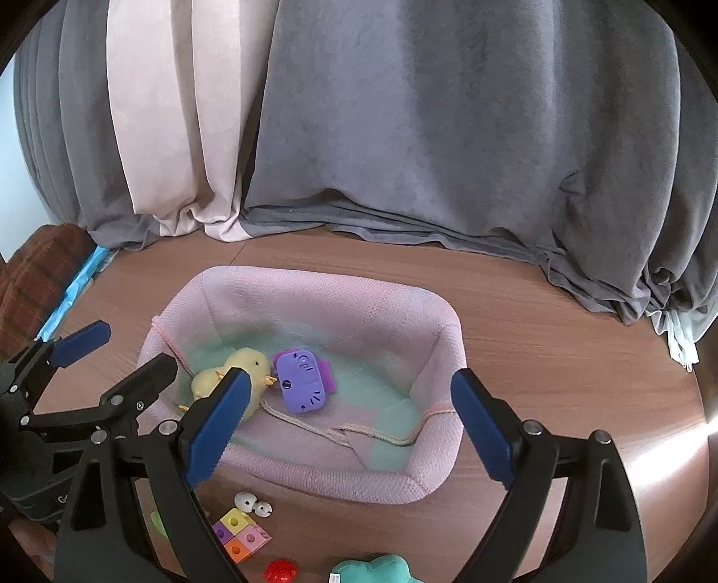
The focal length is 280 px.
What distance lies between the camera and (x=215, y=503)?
174 mm

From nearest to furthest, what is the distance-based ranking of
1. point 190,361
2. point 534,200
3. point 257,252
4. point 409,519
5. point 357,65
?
point 409,519
point 190,361
point 357,65
point 534,200
point 257,252

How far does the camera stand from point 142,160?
0.29 meters

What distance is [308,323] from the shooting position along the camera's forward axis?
0.739 feet

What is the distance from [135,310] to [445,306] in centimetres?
44.9

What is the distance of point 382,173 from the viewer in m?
0.37

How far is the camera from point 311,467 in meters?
0.12

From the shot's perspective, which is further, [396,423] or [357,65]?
[357,65]

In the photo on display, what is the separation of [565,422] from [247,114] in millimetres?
555

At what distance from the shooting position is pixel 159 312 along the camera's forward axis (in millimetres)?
344

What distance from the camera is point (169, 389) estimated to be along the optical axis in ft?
0.60

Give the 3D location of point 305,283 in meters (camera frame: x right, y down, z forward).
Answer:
(-0.035, -0.006, 0.209)

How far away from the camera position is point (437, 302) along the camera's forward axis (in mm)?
189

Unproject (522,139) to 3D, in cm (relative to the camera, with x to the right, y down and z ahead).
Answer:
(20.4, -18.2, 24.6)

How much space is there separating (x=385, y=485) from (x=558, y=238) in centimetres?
45.5

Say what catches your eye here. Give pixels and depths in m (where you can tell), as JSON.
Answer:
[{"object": "red toy", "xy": [281, 572]}, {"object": "teal plush", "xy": [373, 572]}, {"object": "pink knitted basket", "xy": [431, 476], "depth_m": 0.115}, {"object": "yellow plush duck", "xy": [251, 358], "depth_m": 0.221}]

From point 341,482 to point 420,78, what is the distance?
41.5 cm

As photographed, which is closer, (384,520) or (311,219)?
(384,520)
